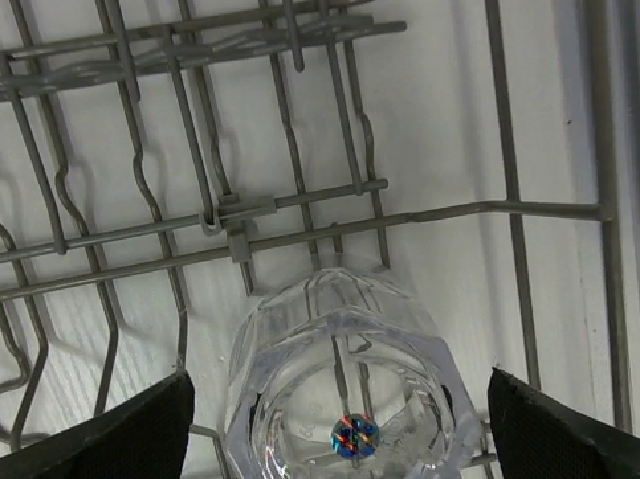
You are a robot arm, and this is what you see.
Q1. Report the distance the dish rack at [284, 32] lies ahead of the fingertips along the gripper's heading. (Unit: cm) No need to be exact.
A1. 13

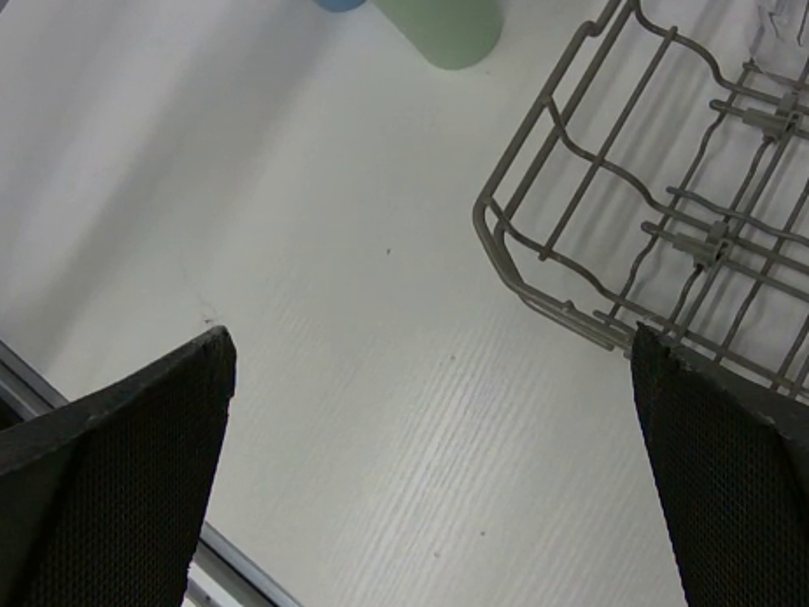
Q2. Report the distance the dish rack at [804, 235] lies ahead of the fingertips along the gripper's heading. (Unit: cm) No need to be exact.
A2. 15

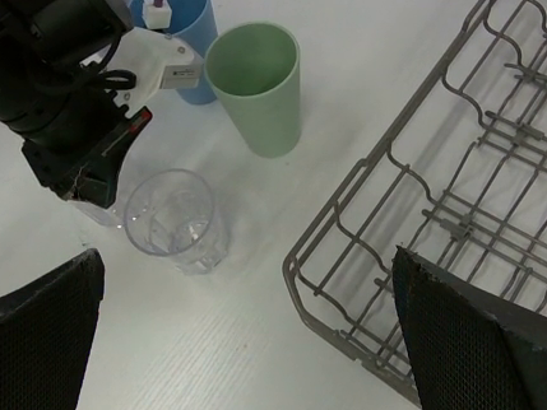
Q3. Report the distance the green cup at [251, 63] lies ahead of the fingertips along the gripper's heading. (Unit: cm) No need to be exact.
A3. 34

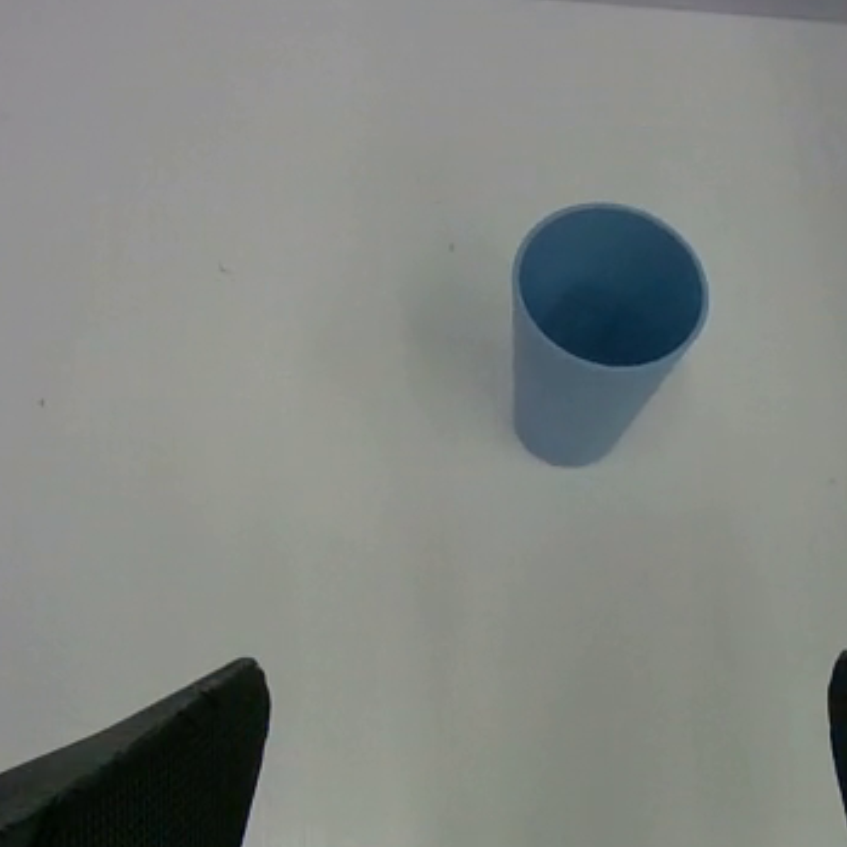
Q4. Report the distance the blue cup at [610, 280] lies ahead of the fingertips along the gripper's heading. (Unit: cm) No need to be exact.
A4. 32

